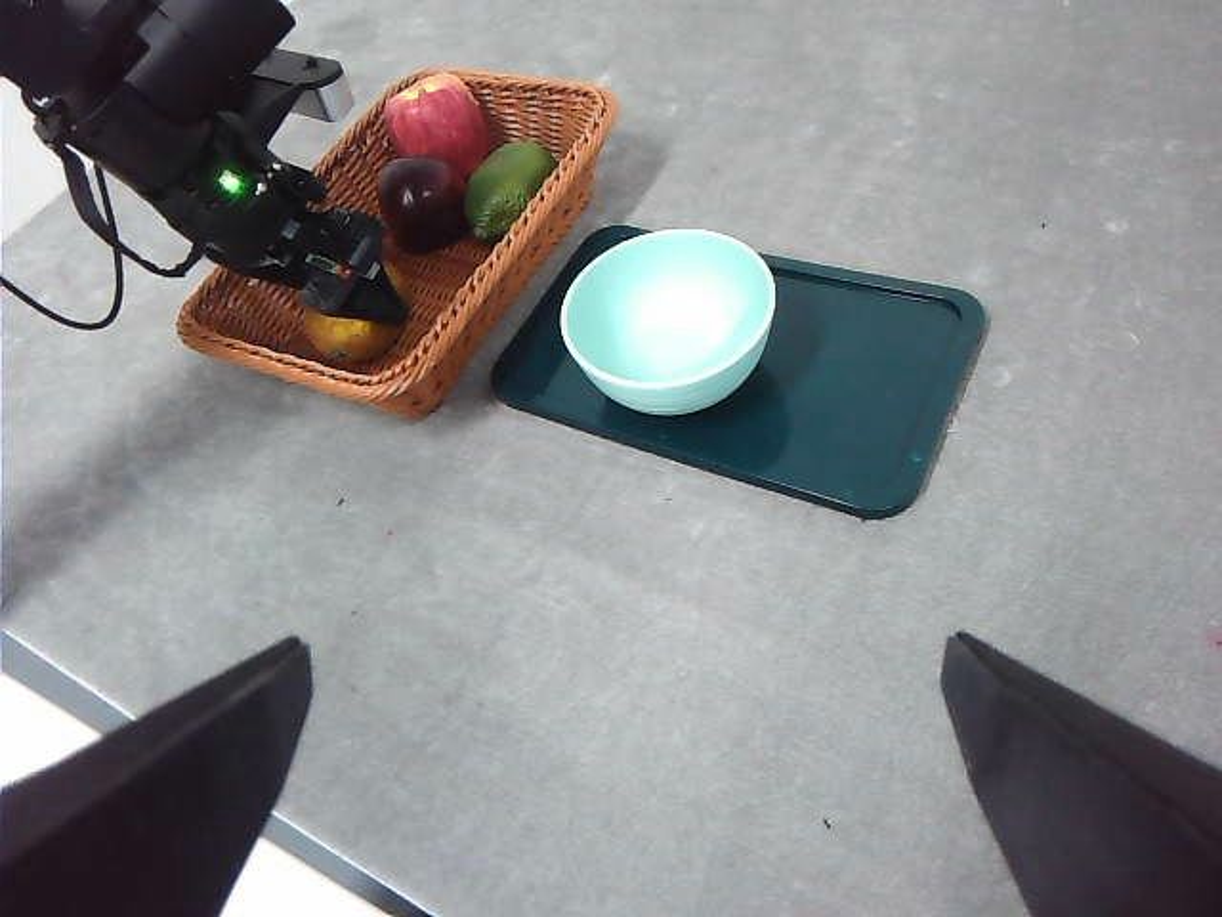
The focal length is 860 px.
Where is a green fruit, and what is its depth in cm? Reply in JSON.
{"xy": [503, 184], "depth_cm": 56.3}
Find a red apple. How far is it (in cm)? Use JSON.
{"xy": [436, 119], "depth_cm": 59.7}
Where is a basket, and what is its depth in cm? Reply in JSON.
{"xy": [459, 325], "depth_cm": 49.8}
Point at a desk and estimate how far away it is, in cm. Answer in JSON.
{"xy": [571, 612], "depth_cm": 43.8}
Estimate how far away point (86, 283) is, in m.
0.682
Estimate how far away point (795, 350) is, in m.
0.510
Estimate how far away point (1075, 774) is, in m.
0.091
